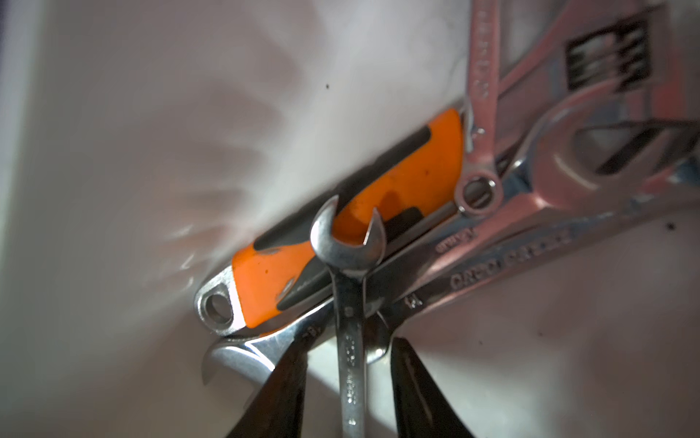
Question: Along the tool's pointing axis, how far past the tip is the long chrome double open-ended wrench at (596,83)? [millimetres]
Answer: 13 millimetres.

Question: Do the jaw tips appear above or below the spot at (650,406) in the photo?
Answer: Above.

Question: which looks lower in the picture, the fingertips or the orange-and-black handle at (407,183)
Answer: The fingertips.

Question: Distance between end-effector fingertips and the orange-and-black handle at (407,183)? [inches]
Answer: 2.6 inches.

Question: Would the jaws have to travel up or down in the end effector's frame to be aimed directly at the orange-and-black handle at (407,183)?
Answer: Up.

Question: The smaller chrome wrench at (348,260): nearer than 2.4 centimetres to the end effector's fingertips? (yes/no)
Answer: No.

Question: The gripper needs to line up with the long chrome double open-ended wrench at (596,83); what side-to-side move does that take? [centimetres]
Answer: 6.8 centimetres to the right.

